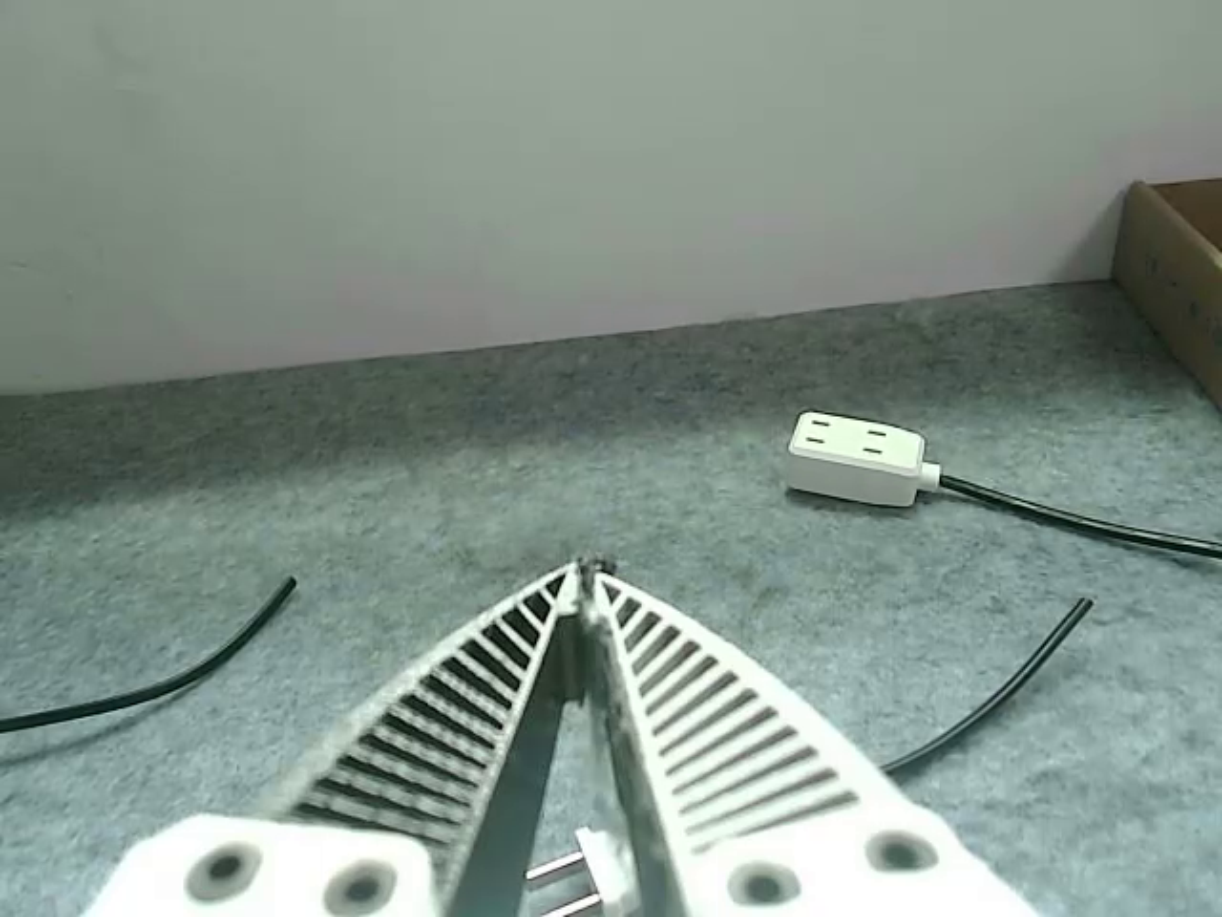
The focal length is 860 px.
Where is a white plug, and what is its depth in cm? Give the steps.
Pixel: (842, 457)
Endpoints: (788, 448), (940, 475)
Size in pixels = √((940 - 788)² + (475 - 448)²) = 154 px
Actual size ≈ 5.7 cm
Distance = focal length · actual size / size in pixels = 860 · 5.7 / 154 = 31.8 cm
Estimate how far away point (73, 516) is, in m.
0.396
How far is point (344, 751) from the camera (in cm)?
9.3
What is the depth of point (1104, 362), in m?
0.390
